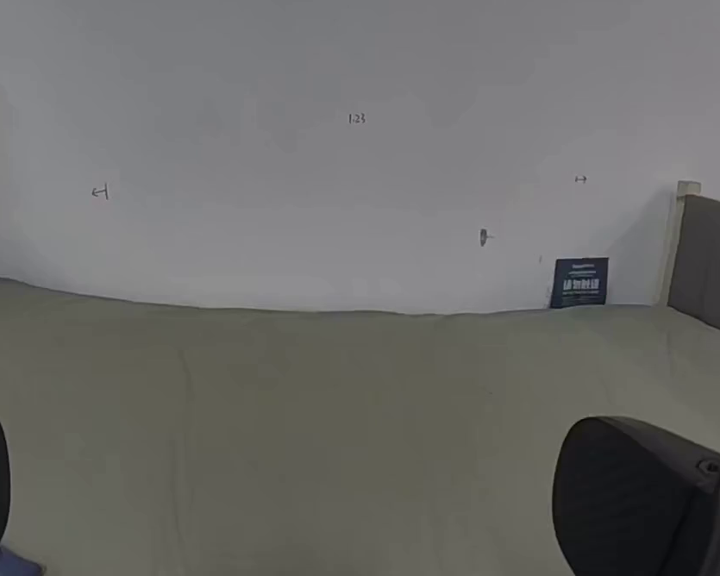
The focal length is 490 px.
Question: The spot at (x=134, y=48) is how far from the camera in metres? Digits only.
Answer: 0.973

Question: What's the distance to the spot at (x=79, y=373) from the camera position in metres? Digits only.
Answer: 0.765

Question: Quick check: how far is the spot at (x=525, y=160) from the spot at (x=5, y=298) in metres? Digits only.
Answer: 1.342

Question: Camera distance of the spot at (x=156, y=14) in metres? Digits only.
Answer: 0.950

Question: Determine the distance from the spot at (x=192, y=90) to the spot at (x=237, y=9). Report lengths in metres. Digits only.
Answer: 0.222

